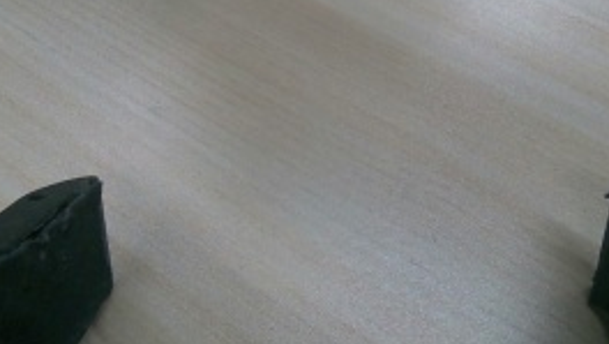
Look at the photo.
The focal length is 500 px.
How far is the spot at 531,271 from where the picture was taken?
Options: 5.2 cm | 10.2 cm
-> 10.2 cm
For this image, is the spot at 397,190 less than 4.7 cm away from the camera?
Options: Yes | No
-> No
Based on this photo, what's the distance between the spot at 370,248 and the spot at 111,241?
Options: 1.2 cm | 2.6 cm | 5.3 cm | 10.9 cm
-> 5.3 cm
